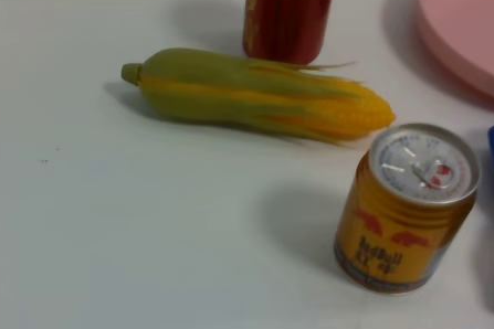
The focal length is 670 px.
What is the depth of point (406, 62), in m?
0.55
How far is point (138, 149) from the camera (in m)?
0.49
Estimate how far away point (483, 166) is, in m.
0.47
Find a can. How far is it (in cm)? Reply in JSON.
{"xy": [414, 188], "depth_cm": 34.8}
